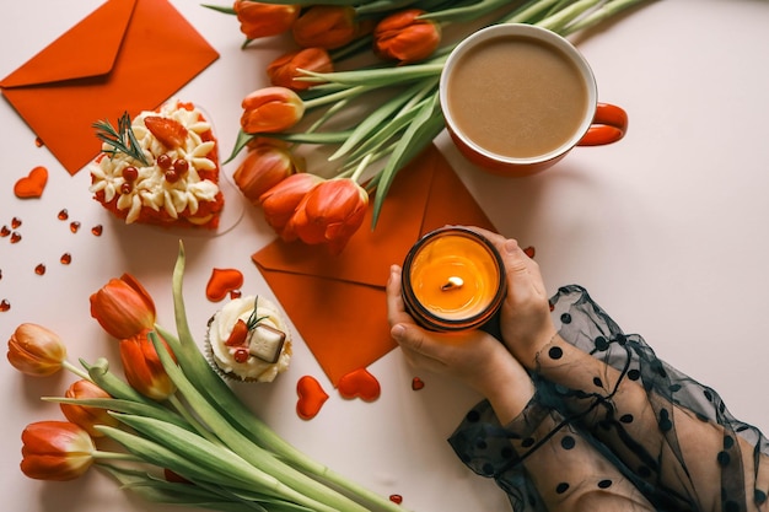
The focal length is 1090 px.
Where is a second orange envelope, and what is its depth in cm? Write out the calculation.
Pixel: (364, 265)
Edge pixels: (300, 334), (452, 170)
Size in the image = sqrt((452 - 300)^2 + (334 - 170)^2) = 224 px
Real size: about 16.9 cm
Distance from the camera = focal length * real size / size in the image = 1090 * 16.9 / 224 = 82.2 cm
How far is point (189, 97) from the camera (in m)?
0.841
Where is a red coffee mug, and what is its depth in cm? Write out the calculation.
Pixel: (582, 124)
Edge pixels: (442, 77), (624, 131)
Size in the image = sqrt((624 - 442)^2 + (131 - 77)^2) = 190 px
Real size: about 13.4 cm
Distance from the camera = focal length * real size / size in the image = 1090 * 13.4 / 190 = 76.9 cm
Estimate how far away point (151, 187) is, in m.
0.783
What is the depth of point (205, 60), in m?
0.841
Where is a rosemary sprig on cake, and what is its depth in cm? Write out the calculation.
Pixel: (121, 138)
Edge pixels: (100, 120), (149, 163)
Size in the image = sqrt((149 - 100)^2 + (163 - 120)^2) = 65 px
Real size: about 4.6 cm
Distance from the camera = focal length * real size / size in the image = 1090 * 4.6 / 65 = 77.1 cm
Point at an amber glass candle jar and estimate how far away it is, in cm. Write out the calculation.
Pixel: (452, 280)
Edge pixels: (413, 316), (491, 244)
Size in the image = sqrt((491 - 413)^2 + (316 - 244)^2) = 106 px
Real size: about 7.3 cm
Distance from the camera = focal length * real size / size in the image = 1090 * 7.3 / 106 = 75.1 cm
